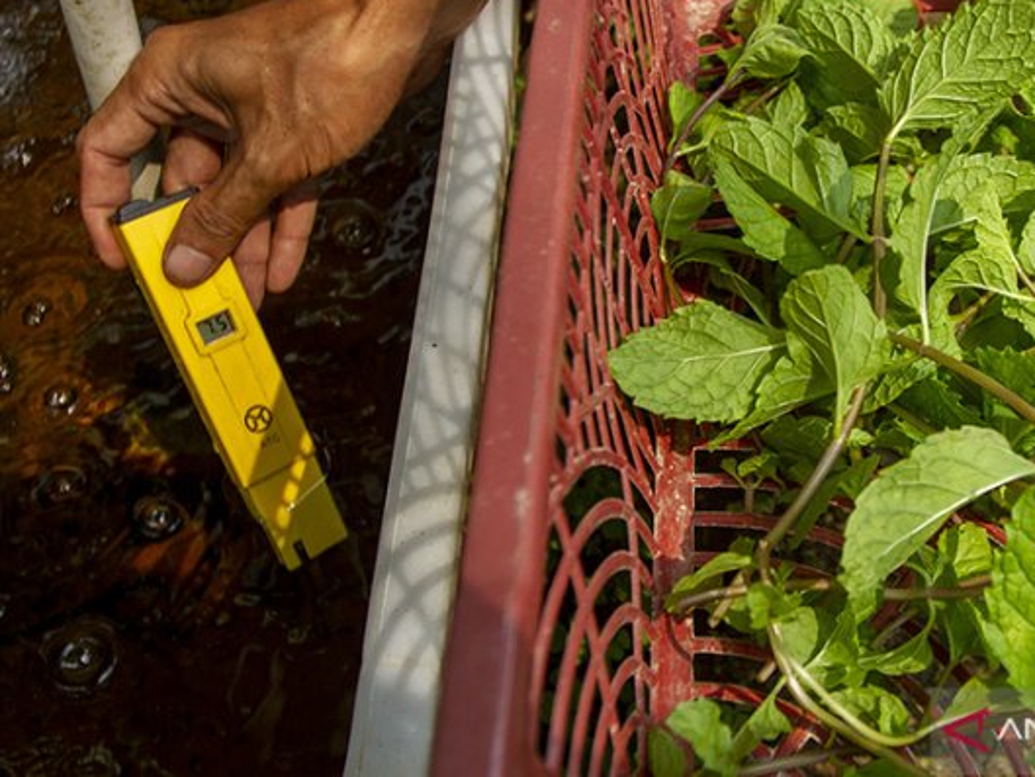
Which one's nearer, the yellow plastic casing at (233, 386) or the green mint leaf at (920, 503)? Of the yellow plastic casing at (233, 386) and the green mint leaf at (920, 503), nearest the camera position is the green mint leaf.
Report the depth value at the mint stem at (812, 480). Roughly is fine. From the viewpoint of this photo, the mint stem at (812, 480) is 59cm away.
Looking at this photo, what's the depth of the surface at (550, 196)? Roughly is fine. The image puts the surface at (550, 196) at a depth of 51cm.
How far does the camera sit from the surface at (63, 566)? Roughly is fine. The camera is separated from the surface at (63, 566) by 74cm.
How far is the surface at (79, 402) from me, looking through this camera? Roughly is fine. The range from the camera to the surface at (79, 402) is 77cm.
Report the point-to-point distance between the mint stem at (812, 480) and the yellow plastic casing at (233, 386). Roughly is fine. The mint stem at (812, 480) and the yellow plastic casing at (233, 386) are 23cm apart.
